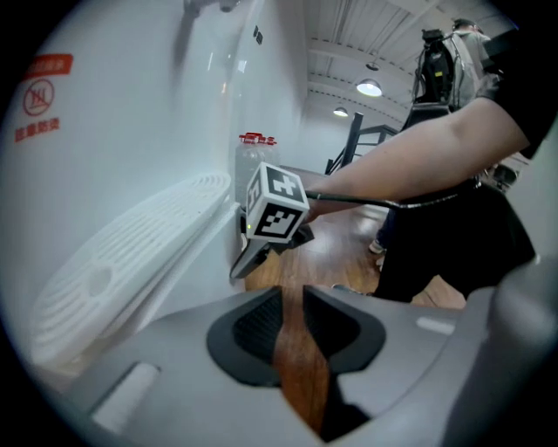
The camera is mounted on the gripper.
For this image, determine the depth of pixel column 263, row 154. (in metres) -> 0.794
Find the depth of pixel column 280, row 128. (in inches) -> 67.5
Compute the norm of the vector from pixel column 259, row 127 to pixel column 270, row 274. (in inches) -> 50.6
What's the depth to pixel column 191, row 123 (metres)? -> 0.105
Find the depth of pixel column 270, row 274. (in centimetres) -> 51.3
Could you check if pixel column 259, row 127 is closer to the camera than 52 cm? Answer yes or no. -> no
